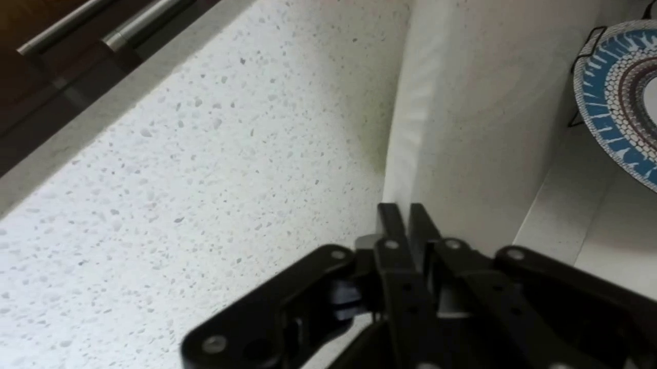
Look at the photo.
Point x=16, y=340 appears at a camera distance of 14.6 centimeters.
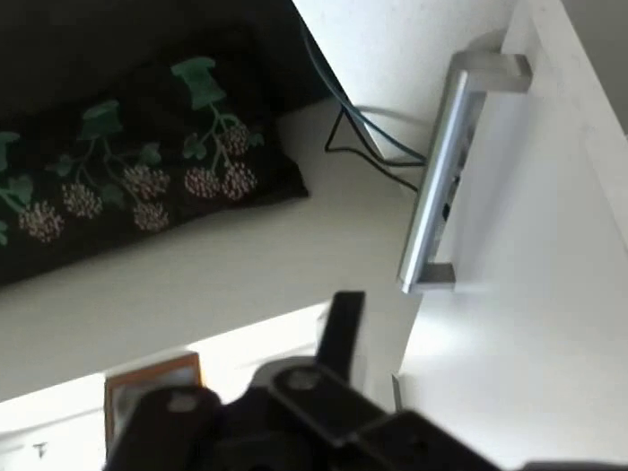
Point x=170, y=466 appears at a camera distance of 9.7 centimeters.
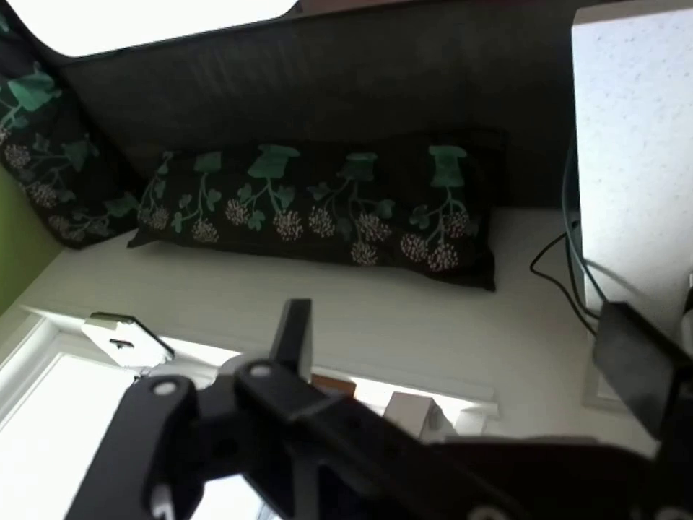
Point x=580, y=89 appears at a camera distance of 60.1 centimeters.
